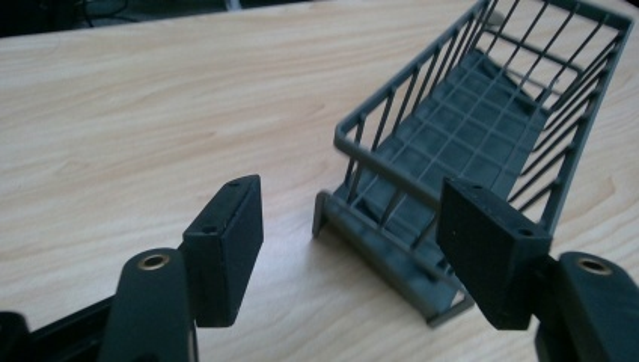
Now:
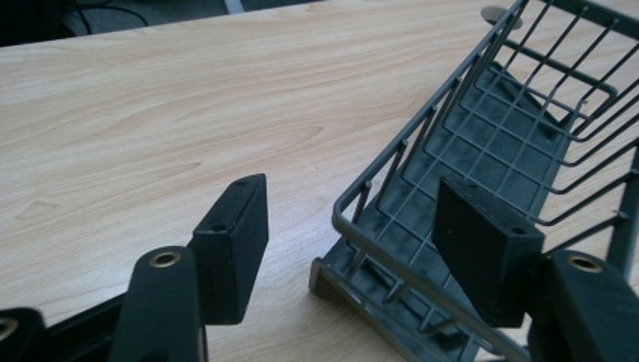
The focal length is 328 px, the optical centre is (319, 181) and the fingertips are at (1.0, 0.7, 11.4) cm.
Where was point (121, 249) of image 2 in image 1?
[146, 200]
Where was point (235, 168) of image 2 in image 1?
[247, 137]
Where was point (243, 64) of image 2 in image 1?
[252, 51]
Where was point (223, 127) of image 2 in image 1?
[235, 103]
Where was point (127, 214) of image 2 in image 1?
[151, 173]
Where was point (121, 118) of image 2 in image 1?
[143, 94]
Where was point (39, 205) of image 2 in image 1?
[74, 164]
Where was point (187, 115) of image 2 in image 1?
[203, 93]
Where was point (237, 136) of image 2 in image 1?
[248, 111]
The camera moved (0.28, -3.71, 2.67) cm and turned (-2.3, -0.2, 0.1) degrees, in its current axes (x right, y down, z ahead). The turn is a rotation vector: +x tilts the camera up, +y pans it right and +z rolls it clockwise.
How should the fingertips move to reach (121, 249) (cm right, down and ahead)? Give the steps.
Same point in image 1: (146, 200)
Lens distortion: small
Without the rotation = (146, 200) rotated by (2.3, 0.2, -0.1) degrees = (148, 187)
Parallax in y = 187 - 249 = -62 px
Pixels from centre = 187 - 181 = 6 px
Depth = (focal length * move down - pixels from centre * move ahead) / parallax = (328 * (-3.71) - 6 * 2.67) / (-62) = (-1216.88 - 16.02) / (-62) = -1232.9 / (-62) = 19.9 cm
Right of the camera = (x - centre x) * depth / focal length = (121 - 319) * 19.9 / 328 = -12.0 cm
Down from the camera = (y - centre y) * depth / focal length = (249 - 181) * 19.9 / 328 = 4.1 cm
Offset = (right, down, depth) - fingertips = (-12.0, 4.1, 19.9) - (1.0, 0.7, 11.4) = (-13.0, 3.4, 8.5) cm
Between the fingers? no
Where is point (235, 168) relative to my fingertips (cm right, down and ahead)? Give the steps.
Same point in image 1: (247, 137)
Lens distortion: small
Without the rotation = (247, 137) rotated by (2.3, 0.2, -0.1) degrees = (248, 124)
Parallax in y = 124 - 168 = -44 px
Pixels from centre = 124 - 181 = -57 px
Depth = (focal length * move down - pixels from centre * move ahead) / parallax = (328 * (-3.71) - (-57) * 2.67) / (-44) = (-1216.88 - (-152.19)) / (-44) = -1064.69 / (-44) = 24.2 cm
Right of the camera = (x - centre x) * depth / focal length = (235 - 319) * 24.2 / 328 = -6.2 cm
Down from the camera = (y - centre y) * depth / focal length = (168 - 181) * 24.2 / 328 = -1.0 cm
Offset = (right, down, depth) - fingertips = (-6.2, -1.0, 24.2) - (1.0, 0.7, 11.4) = (-7.2, -1.7, 12.8) cm
Between the fingers? no
